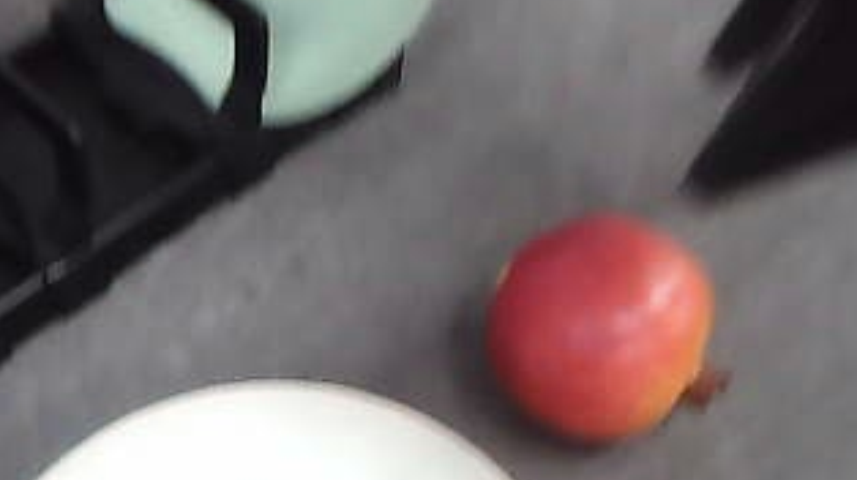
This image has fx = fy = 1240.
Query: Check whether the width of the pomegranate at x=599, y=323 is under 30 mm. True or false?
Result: False.
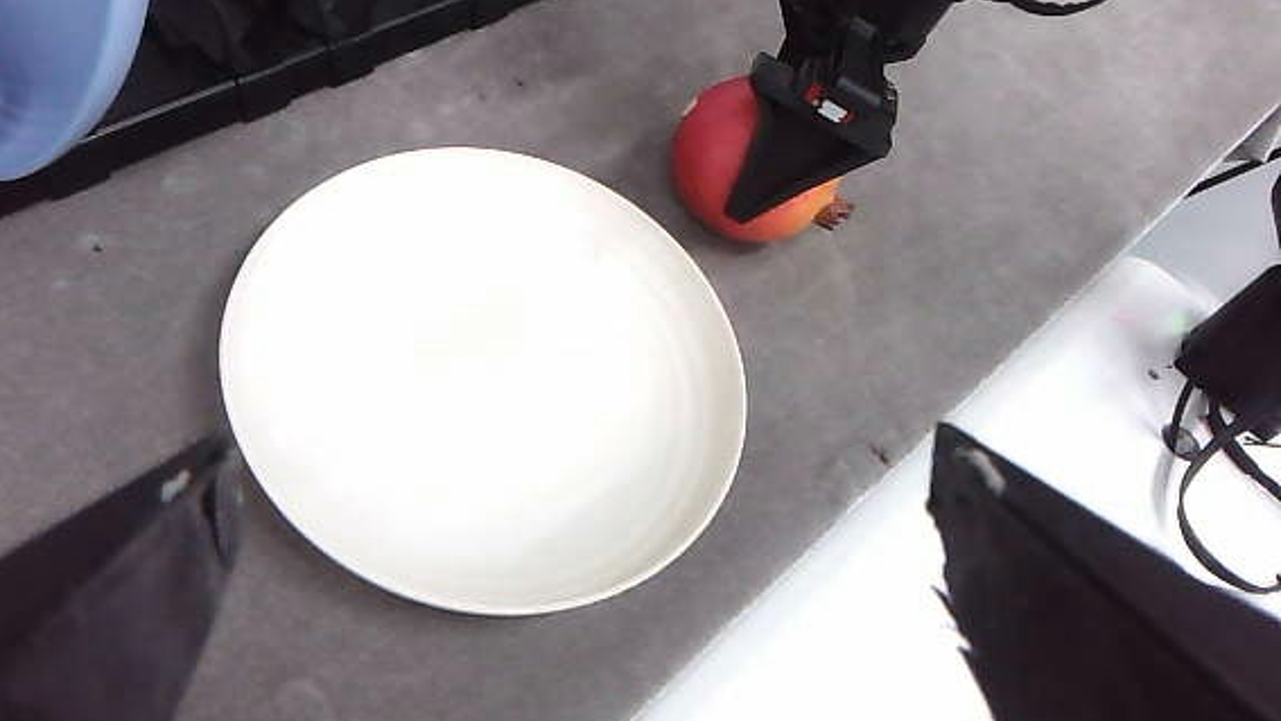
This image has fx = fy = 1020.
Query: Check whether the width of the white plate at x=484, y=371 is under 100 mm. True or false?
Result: False.
